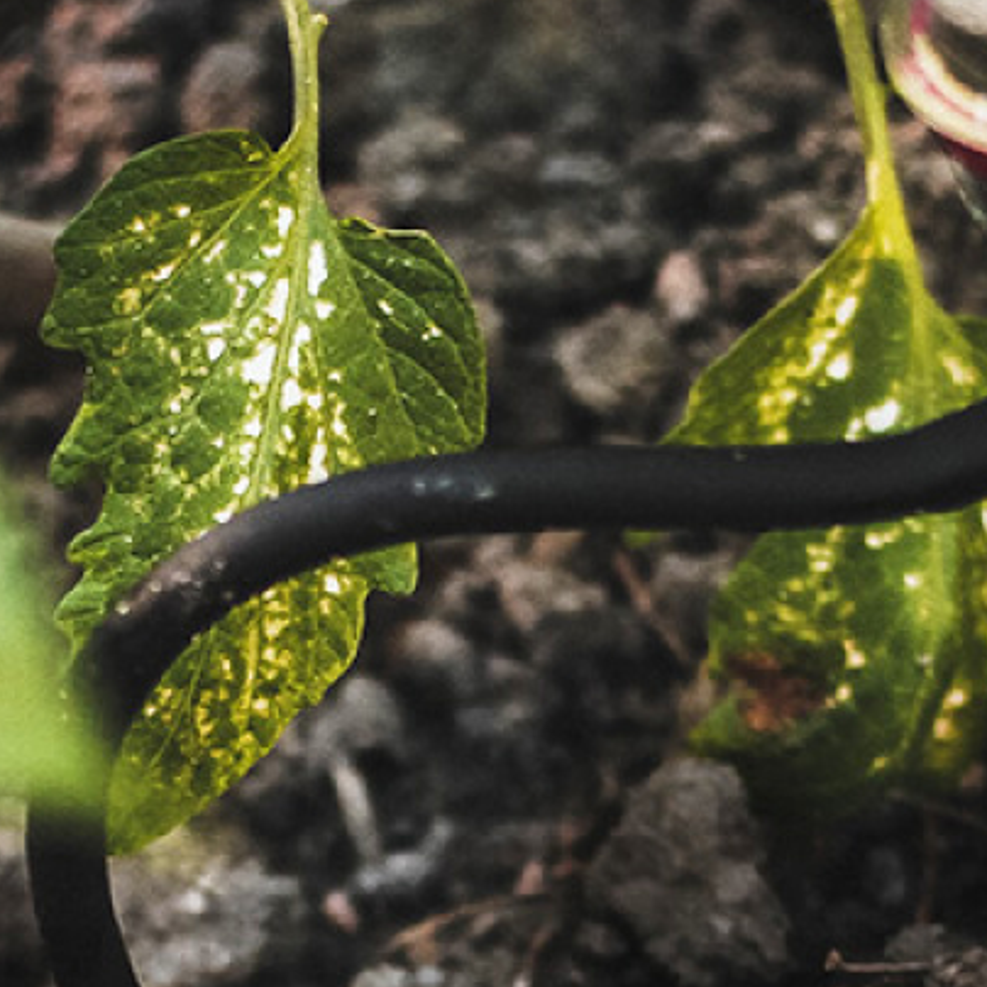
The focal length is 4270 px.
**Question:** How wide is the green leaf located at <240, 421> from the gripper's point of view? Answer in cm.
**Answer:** 2.9

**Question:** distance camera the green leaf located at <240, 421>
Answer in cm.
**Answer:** 31.1

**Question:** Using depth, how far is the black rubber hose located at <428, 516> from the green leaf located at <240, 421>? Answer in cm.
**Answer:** 3.4

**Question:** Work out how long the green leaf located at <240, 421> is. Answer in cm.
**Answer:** 5.0

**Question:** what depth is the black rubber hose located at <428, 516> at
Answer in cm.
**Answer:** 28.1

